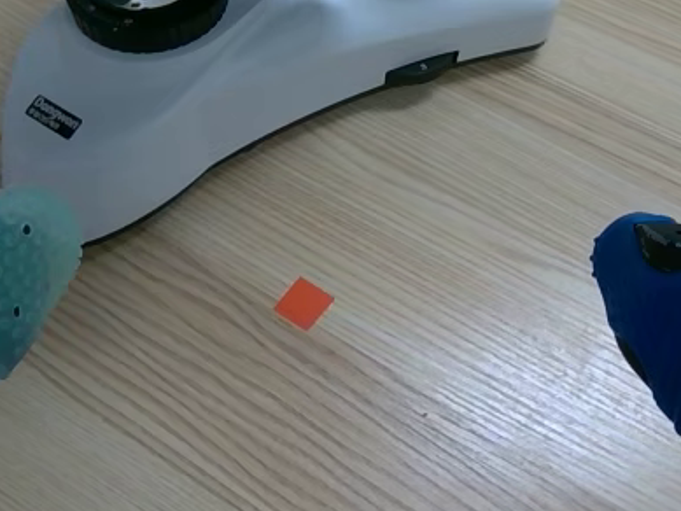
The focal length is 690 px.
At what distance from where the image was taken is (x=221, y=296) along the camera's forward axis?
307 millimetres

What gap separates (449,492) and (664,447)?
9.4cm

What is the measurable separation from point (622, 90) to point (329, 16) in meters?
0.177

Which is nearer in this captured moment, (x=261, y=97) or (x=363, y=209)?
(x=261, y=97)

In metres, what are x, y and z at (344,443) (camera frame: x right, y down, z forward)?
(0.002, 0.075, 0.278)

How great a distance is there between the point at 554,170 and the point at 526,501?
16.3cm

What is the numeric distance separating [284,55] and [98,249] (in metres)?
0.120

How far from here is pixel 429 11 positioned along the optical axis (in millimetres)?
326

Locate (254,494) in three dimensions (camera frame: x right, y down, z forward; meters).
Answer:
(-0.032, 0.091, 0.269)

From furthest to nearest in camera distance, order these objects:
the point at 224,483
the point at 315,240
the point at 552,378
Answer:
the point at 315,240
the point at 552,378
the point at 224,483

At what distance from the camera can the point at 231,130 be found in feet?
1.012

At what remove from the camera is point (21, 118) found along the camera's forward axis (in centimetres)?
28.1

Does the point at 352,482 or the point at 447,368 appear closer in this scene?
the point at 352,482

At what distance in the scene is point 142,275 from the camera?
31.0cm

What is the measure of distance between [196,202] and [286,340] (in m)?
0.082

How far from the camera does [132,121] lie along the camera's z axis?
10.79 inches

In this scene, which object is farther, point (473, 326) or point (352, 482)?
point (473, 326)

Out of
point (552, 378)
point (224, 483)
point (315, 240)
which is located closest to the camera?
point (224, 483)

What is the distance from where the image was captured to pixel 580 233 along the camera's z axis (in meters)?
0.327

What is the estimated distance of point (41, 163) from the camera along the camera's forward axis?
278mm

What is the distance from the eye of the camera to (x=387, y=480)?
27.2 cm

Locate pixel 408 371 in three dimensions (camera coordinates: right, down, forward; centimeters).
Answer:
(2.9, 4.9, 29.3)

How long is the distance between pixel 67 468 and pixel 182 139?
13.6cm
